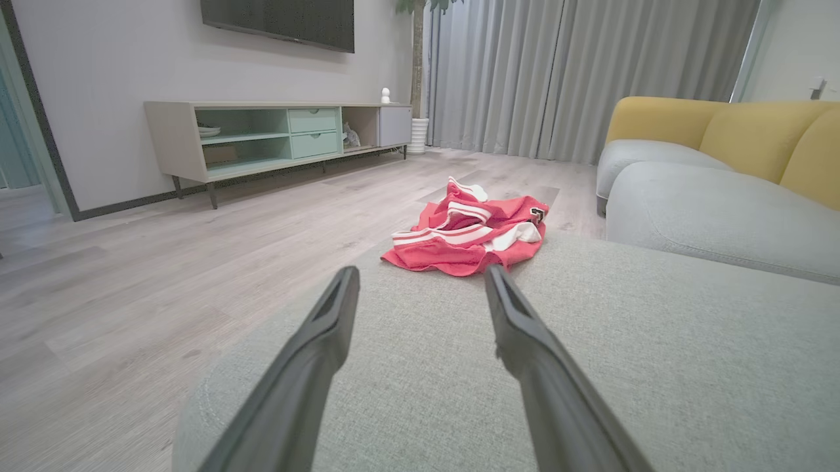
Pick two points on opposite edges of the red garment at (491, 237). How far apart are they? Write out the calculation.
Actual size ≈ 16.8 cm
Endpoints: (419, 220), (537, 249)
Apparent size = √((537 - 419)² + (249 - 220)²) = 122 px
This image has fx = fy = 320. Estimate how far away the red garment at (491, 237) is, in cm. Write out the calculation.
Distance = focal length · actual size / apparent size = 320 · 16.8 / 122 = 44.1 cm
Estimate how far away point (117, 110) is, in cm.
143.3
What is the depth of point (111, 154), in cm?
146.4
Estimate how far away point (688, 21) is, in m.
2.659
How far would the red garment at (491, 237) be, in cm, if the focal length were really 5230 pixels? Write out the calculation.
Distance = focal length · actual size / apparent size = 5230 · 16.8 / 122 = 720.2 cm
